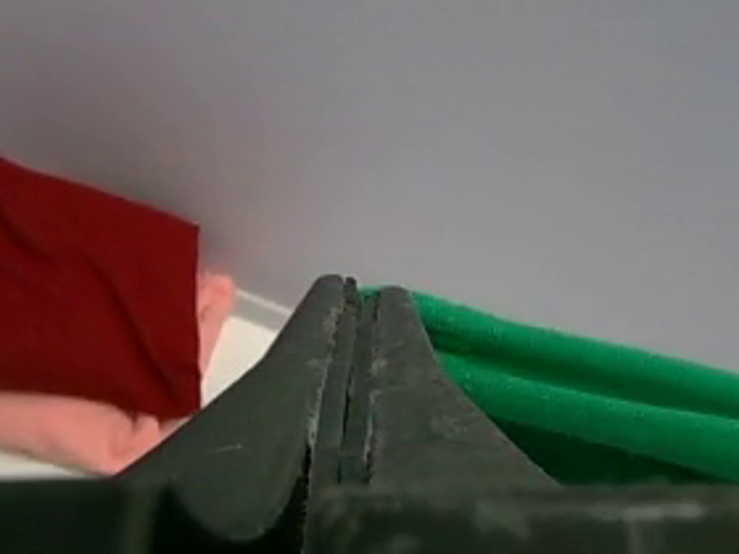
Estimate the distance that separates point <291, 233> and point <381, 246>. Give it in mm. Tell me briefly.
~82 millimetres

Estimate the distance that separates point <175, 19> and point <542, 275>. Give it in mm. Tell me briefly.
~392 millimetres

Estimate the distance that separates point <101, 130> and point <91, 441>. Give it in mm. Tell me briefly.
~270 millimetres

